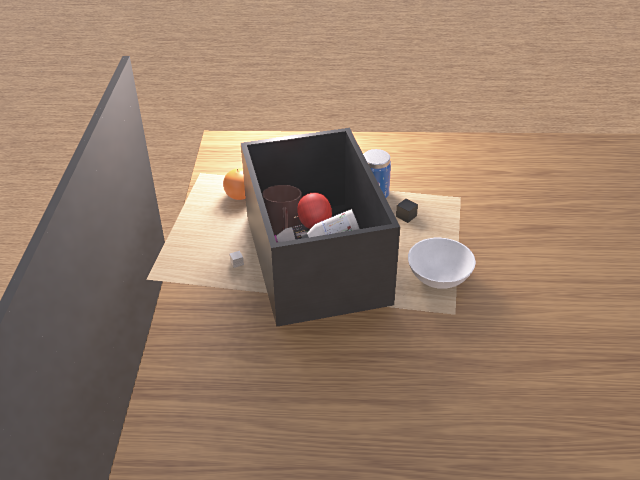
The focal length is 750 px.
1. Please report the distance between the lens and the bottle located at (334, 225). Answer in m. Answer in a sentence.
Along the camera's viewing axis, the bottle located at (334, 225) is 1.52 metres out.
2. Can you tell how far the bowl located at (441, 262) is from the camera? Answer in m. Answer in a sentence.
The bowl located at (441, 262) sits 1.71 metres from the camera.
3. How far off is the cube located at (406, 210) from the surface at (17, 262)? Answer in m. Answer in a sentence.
The cube located at (406, 210) lies at a distance from the surface at (17, 262) of about 1.81 metres.
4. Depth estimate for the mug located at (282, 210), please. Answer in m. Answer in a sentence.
From the viewpoint of this photo, the mug located at (282, 210) is 1.72 metres away.
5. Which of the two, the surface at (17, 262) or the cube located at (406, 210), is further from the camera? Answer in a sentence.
Of the surface at (17, 262) and the cube located at (406, 210), the more distant from the viewpoint is the surface at (17, 262).
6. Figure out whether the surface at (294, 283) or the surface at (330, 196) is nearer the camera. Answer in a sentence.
Of the surface at (330, 196) and the surface at (294, 283), the camera is closer to the surface at (294, 283).
